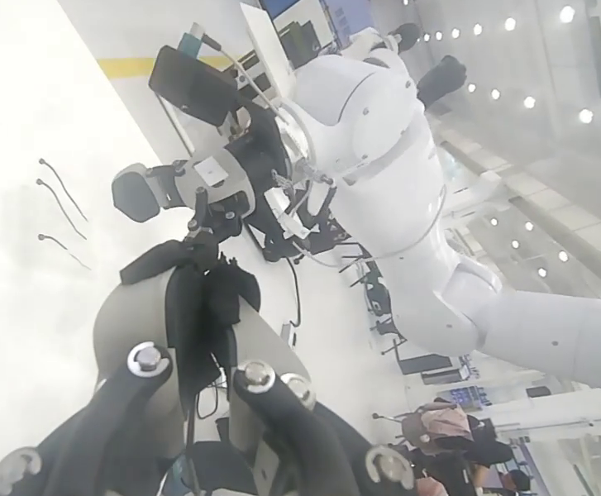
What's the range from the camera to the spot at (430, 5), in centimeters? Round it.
Somewhere near 692 cm.
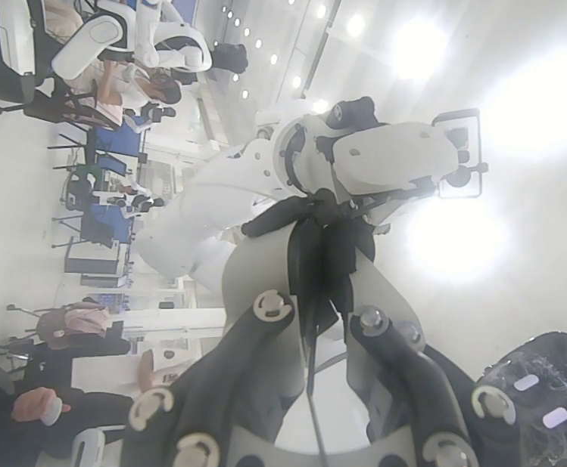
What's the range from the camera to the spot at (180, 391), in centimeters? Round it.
Somewhere near 8 cm.
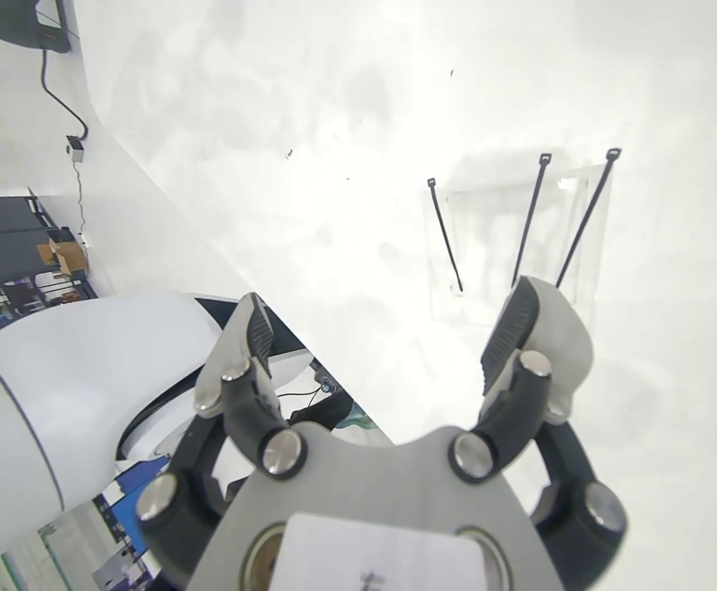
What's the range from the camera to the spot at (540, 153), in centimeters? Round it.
Somewhere near 16 cm.
